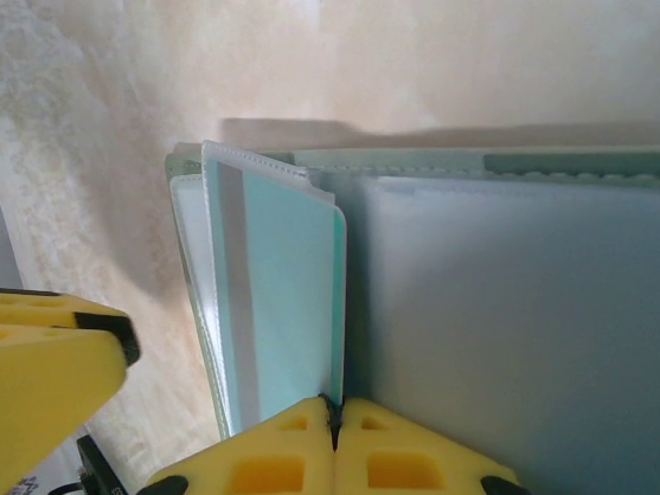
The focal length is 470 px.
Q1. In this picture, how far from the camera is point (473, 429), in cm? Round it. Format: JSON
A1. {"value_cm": 8}

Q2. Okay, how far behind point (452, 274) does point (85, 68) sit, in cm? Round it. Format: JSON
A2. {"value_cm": 10}

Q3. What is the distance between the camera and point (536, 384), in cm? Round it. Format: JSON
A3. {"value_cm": 7}

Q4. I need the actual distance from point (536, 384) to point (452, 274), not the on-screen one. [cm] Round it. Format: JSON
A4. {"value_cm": 2}

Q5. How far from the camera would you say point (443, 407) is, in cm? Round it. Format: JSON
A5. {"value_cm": 8}

